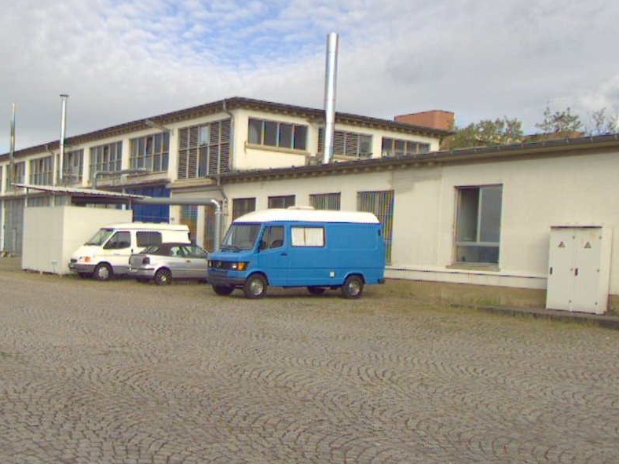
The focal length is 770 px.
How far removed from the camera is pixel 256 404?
24.6ft

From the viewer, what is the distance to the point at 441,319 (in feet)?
53.4

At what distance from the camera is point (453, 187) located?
24.4m

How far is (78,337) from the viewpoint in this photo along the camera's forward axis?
1051cm

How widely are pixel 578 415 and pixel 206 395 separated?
354cm

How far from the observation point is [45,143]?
48037 millimetres

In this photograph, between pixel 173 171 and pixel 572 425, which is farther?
pixel 173 171

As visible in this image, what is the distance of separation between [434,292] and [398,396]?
15.7 metres

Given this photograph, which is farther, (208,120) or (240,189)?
(208,120)

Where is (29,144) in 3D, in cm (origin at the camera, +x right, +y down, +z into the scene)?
(-1899, -585, 5063)

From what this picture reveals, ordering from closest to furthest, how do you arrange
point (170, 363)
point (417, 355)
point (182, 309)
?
point (170, 363)
point (417, 355)
point (182, 309)

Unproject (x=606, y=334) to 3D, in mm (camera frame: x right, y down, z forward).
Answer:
(5164, 1793, 15244)

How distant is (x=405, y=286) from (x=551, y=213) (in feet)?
16.0

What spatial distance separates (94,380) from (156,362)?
4.73 ft

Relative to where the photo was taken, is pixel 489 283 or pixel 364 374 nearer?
pixel 364 374

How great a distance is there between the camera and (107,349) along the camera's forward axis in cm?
981

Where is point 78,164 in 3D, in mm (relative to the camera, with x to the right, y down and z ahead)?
(-13643, -3960, 44619)

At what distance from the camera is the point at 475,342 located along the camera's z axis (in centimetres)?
1307

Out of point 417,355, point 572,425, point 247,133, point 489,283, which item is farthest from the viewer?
point 247,133

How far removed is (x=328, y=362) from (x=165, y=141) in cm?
2873

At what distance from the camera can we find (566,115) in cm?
8086

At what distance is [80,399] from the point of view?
698 cm

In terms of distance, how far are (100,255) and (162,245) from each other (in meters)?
3.01
